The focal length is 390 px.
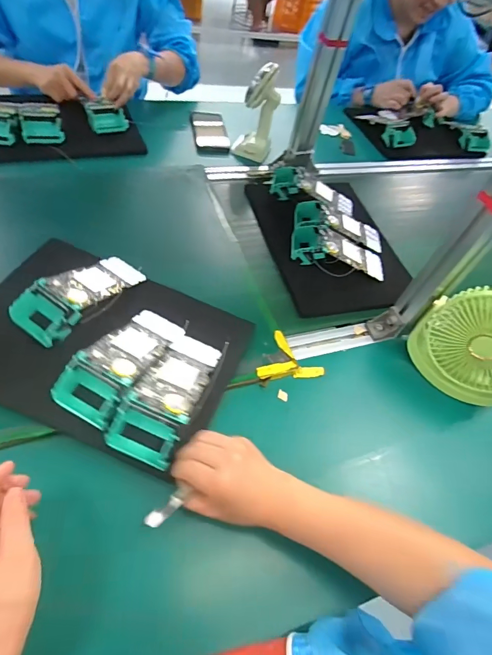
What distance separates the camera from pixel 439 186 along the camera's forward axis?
47.88 inches

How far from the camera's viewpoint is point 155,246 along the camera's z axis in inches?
34.99

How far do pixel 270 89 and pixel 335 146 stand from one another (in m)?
0.33

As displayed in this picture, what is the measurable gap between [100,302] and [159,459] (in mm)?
226

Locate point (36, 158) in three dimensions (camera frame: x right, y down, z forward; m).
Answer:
(-0.413, -0.334, 0.767)

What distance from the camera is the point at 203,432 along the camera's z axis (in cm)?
42.5

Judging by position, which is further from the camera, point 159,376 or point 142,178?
point 142,178

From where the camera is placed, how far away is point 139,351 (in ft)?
1.57

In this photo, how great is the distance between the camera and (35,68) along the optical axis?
83.7 centimetres

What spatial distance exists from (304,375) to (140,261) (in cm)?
52.4

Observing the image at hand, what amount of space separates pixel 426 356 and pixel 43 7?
1.10m

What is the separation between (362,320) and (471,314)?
0.17m

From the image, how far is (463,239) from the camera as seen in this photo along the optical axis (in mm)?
491

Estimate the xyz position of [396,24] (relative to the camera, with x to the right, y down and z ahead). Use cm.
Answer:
(45.3, -91.3, 116.7)

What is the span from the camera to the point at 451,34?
1174mm

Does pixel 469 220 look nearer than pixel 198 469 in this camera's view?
No

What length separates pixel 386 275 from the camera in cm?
71.5

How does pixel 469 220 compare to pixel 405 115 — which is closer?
pixel 469 220

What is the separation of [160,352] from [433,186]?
3.741 feet

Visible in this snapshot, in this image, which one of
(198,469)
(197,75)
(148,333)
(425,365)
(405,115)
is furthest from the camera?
(405,115)

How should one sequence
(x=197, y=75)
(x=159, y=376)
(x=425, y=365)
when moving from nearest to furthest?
1. (x=159, y=376)
2. (x=425, y=365)
3. (x=197, y=75)

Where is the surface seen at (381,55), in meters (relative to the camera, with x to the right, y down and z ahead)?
(0.418, -0.842, 1.199)

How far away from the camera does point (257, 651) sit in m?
0.32
